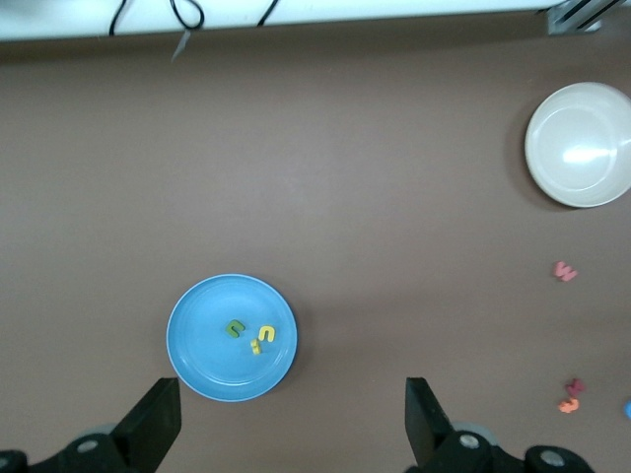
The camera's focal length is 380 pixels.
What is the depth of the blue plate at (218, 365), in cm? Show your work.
Real size ≈ 19.9 cm
Opposite edges: (167, 337), (297, 337)
Apparent size = 297 - 167 = 130 px
Distance from the camera = focal length * real size / apparent size = 380 * 19.9 / 130 = 58.2 cm
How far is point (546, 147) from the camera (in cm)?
62.0
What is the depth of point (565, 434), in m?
0.638
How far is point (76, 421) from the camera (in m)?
0.596
